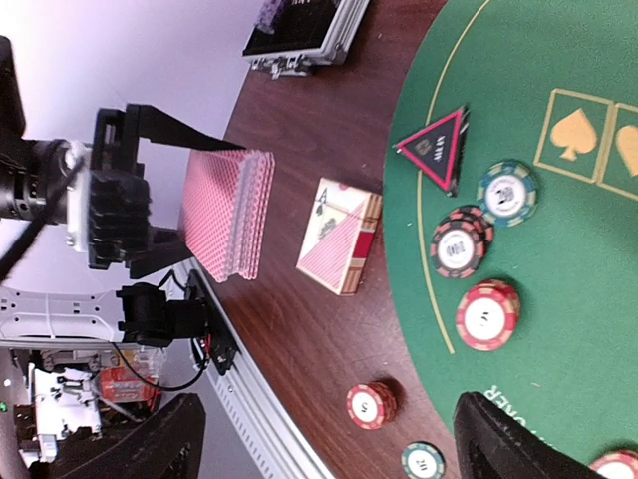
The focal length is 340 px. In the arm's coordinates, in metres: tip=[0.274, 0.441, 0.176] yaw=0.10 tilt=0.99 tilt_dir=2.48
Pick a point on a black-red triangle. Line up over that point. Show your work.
Black-red triangle: at (437, 144)
Spot straight below the gripper: (504, 348)
Error right in the image: about -0.030 m
Error up in the image: about 0.148 m
Image right, in the arm's axes = (cos(yaw), sin(yaw)) = (cos(0.10), sin(0.10)) = (0.995, 0.100)
Image up, in the arm's axes = (-sin(yaw), cos(yaw)) = (-0.100, 0.995)
Move = error right * image right + error up * image up = -0.030 * (0.995, 0.100) + 0.148 * (-0.100, 0.995) = (-0.045, 0.144) m
Goal = tip + move = (0.274, 0.441) + (-0.045, 0.144) = (0.229, 0.585) m
Distance to move = sqrt((-0.045)^2 + 0.144^2) = 0.151 m
Lined up already (within 0.02 m)? 0.151 >= 0.02, so no
